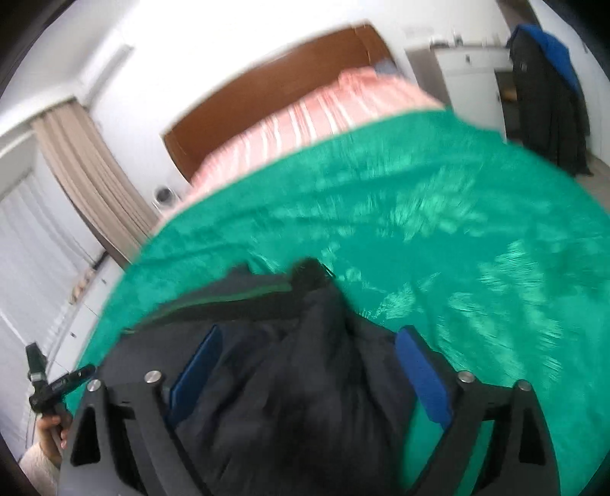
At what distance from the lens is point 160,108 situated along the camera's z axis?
1412mm

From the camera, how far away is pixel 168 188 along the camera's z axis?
6.241ft

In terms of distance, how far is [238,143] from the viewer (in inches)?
52.27

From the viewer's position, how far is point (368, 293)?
251mm

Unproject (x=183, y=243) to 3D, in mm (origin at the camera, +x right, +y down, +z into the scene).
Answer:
(-380, -57, 662)

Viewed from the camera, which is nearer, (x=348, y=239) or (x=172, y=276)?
(x=348, y=239)

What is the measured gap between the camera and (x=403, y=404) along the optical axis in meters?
0.141

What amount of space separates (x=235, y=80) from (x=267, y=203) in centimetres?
140.2

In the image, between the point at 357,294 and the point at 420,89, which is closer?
the point at 357,294

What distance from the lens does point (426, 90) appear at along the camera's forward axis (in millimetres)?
1110

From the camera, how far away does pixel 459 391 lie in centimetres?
5.7

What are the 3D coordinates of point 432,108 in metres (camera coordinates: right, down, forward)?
(0.469, -0.569, 0.648)

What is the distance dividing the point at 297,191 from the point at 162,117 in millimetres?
1878

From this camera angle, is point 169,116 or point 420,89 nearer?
point 420,89

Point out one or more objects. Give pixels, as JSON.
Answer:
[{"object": "white dresser", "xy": [469, 65]}]

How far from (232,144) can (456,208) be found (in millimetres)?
1517

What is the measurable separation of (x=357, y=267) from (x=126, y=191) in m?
2.535

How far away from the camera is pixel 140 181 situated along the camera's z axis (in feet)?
6.235
